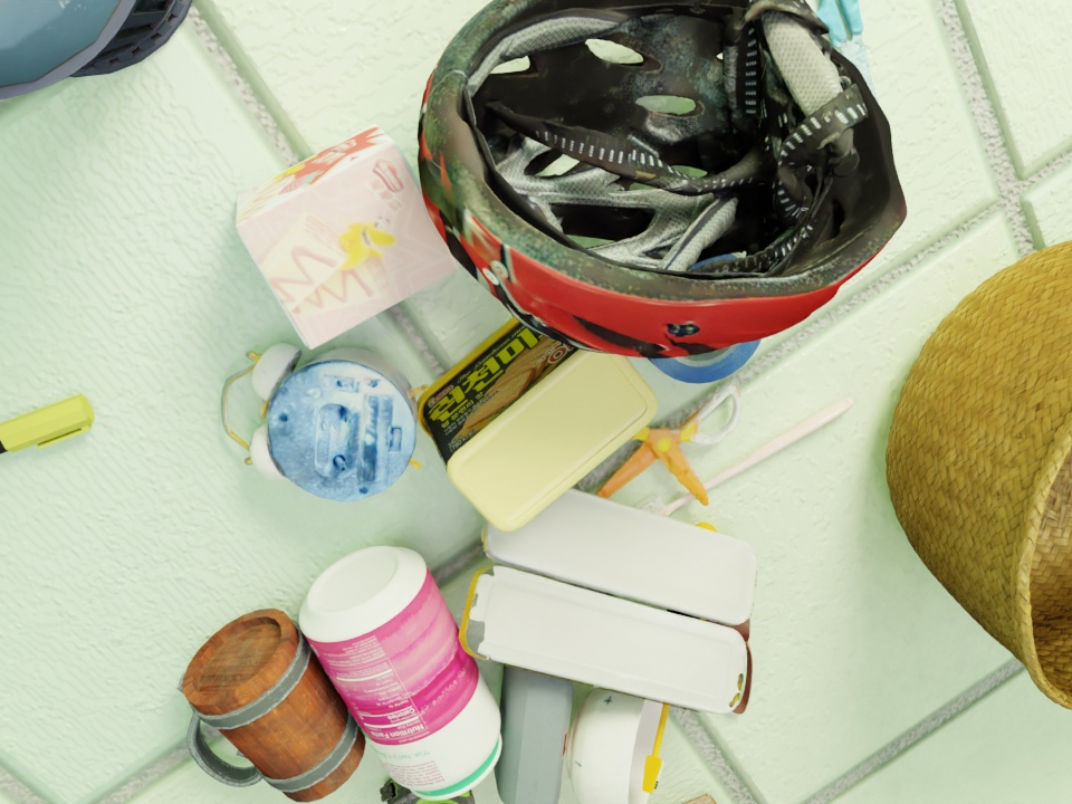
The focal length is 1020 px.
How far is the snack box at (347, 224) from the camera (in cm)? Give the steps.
Opposite edges: (262, 275), (420, 188)
Real span ≈ 10.0 cm
Span in pixels = √((420 - 262)² + (275 - 188)²) = 180 px
Distance = focal length · real span / span in pixels = 1020 · 10.0 / 180 = 56.7 cm
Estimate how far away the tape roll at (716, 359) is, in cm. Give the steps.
Opposite edges: (737, 252), (669, 377)
Real span ≈ 9.5 cm
Span in pixels = √((737 - 669)² + (377 - 252)²) = 142 px
Distance = focal length · real span / span in pixels = 1020 · 9.5 / 142 = 68.2 cm
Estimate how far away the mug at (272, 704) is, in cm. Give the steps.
Opposite edges: (216, 631), (318, 800)
Real span ≈ 13.1 cm
Span in pixels = √((318 - 216)² + (800 - 631)²) = 197 px
Distance = focal length · real span / span in pixels = 1020 · 13.1 / 197 = 67.8 cm
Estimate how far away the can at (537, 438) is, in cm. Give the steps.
Opposite edges: (458, 491), (625, 357)
Real span ≈ 13.2 cm
Span in pixels = √((625 - 458)² + (491 - 357)²) = 214 px
Distance = focal length · real span / span in pixels = 1020 · 13.2 / 214 = 62.9 cm
